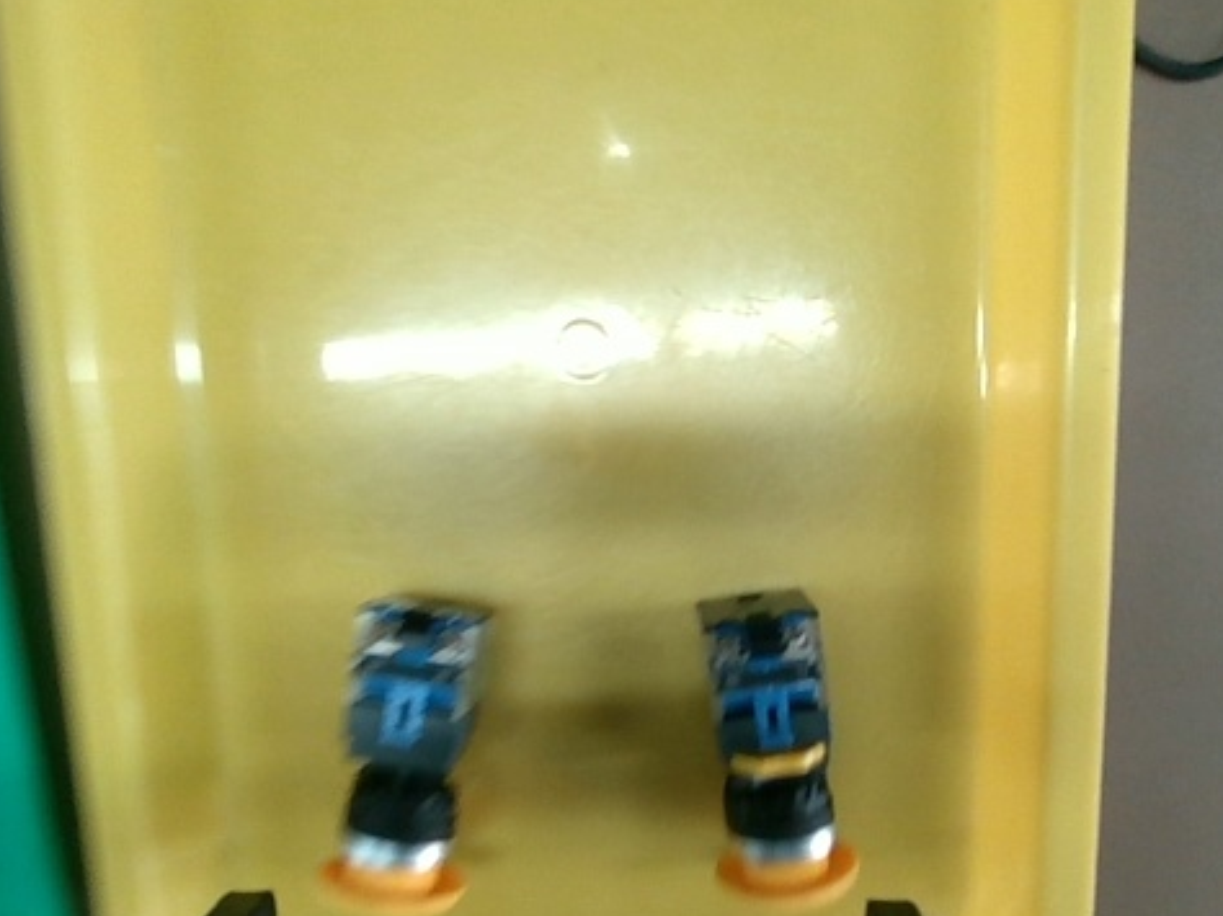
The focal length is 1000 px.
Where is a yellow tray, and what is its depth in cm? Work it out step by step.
Pixel: (579, 285)
Endpoints: (50, 510), (1108, 510)
Apparent span = 1108 - 50 = 1058 px
Real span ≈ 26.5 cm
Depth = focal length × real span / apparent span = 1000 × 26.5 / 1058 = 25.0 cm
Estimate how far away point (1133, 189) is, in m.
0.264
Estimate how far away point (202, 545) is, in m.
0.273
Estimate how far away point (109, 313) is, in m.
0.248
